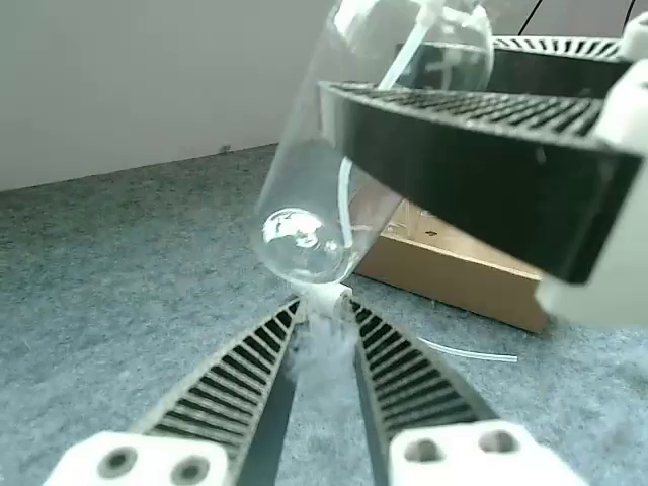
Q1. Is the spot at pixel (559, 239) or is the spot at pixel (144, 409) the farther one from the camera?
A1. the spot at pixel (144, 409)

